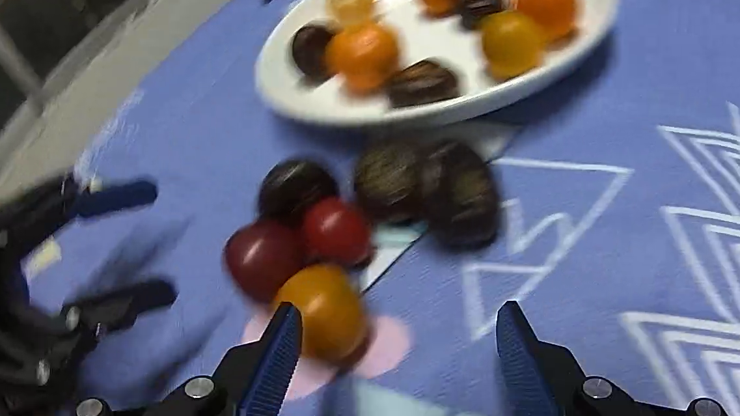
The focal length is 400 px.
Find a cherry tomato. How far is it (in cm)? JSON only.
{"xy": [334, 230], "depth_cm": 16.5}
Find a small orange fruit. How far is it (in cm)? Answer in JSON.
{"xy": [548, 0], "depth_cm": 19.1}
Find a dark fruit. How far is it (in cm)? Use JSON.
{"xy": [295, 183], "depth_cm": 17.3}
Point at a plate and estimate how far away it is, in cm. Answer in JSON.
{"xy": [425, 36], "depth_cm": 27.0}
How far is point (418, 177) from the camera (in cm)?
15.6
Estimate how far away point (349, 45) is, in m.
0.220
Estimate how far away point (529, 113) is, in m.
0.203
